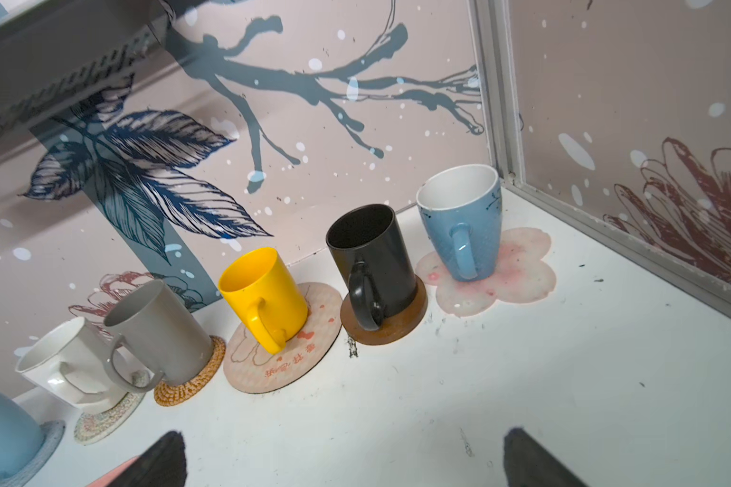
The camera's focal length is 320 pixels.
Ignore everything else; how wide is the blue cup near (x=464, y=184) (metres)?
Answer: 0.07 m
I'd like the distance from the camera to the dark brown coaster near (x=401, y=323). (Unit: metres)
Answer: 0.35 m
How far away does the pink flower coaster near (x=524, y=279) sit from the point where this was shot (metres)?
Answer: 0.34 m
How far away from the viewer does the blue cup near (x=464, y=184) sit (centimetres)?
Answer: 36 cm
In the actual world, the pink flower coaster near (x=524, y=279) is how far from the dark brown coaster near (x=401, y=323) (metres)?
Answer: 0.14 m
